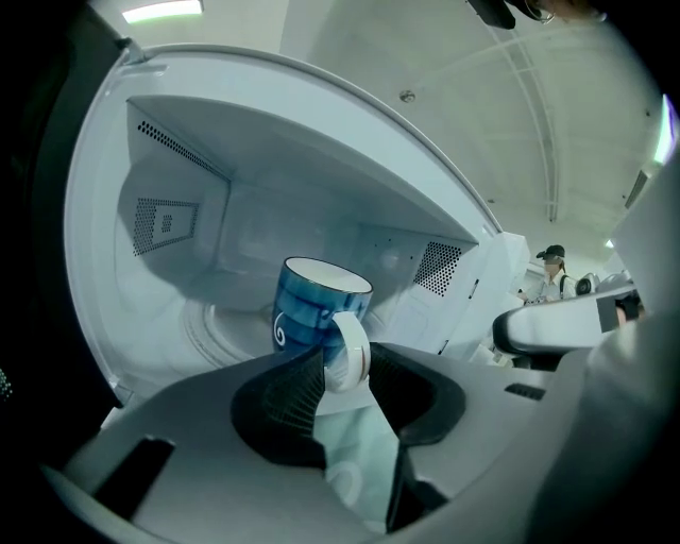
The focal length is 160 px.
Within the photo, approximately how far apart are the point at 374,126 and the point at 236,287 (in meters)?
0.286

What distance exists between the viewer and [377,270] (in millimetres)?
268

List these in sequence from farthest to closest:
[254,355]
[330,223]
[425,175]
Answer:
[330,223], [254,355], [425,175]

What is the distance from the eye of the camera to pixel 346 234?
35.4cm

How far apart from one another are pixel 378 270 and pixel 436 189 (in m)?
0.184

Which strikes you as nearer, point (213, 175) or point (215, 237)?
point (213, 175)

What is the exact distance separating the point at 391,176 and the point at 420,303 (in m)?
0.154

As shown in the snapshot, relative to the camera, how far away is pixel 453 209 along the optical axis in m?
0.103

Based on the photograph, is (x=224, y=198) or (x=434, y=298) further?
(x=224, y=198)

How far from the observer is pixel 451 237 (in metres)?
0.158

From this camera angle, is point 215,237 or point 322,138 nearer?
point 322,138

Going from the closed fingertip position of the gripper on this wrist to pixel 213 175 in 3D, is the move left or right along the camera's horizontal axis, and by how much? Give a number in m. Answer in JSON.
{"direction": "left", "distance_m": 0.203}

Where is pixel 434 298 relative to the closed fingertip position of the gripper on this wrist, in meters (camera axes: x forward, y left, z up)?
(0.058, -0.097, 0.017)

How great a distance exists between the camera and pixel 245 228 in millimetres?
289

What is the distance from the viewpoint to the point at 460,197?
10.2 cm

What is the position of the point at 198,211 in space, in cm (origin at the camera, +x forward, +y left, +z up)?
(19.9, 23.3, 8.8)

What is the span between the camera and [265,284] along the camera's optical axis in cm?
29.4

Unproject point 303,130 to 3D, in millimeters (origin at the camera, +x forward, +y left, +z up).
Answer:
(59, 18, 63)

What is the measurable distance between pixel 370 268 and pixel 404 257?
3.09 inches

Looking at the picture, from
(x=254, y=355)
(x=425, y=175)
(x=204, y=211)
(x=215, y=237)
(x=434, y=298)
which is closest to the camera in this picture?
(x=425, y=175)

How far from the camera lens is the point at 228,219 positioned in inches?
10.40

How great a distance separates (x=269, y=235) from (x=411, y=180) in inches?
11.76

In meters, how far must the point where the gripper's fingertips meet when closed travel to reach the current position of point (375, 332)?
0.144

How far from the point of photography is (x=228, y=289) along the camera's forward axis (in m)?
0.228

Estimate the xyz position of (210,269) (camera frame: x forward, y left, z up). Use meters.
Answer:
(0.256, 0.252, -0.005)

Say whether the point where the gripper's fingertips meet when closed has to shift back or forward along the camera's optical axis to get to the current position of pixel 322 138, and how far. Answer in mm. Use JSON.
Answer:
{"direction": "back", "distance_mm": 46}

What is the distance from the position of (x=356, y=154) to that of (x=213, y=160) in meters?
0.190
